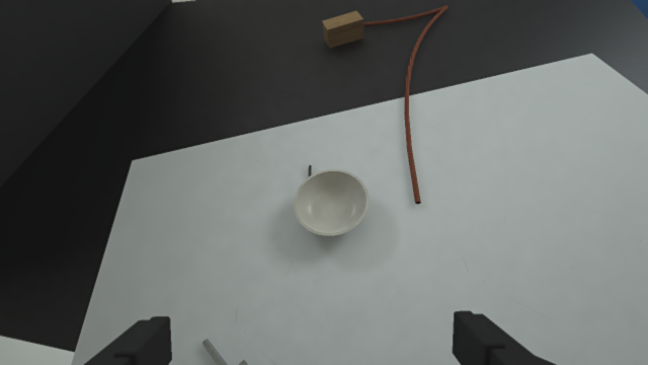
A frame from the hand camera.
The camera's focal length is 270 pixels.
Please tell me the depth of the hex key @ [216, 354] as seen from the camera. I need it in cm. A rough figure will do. 24 centimeters
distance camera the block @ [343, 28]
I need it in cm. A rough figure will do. 48 centimeters
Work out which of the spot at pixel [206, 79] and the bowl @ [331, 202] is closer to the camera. the bowl @ [331, 202]
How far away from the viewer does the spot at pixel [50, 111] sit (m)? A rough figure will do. 0.48 meters
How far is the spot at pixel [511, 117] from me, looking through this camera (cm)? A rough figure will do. 35 centimeters
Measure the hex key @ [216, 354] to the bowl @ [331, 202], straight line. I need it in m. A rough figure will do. 0.18 meters
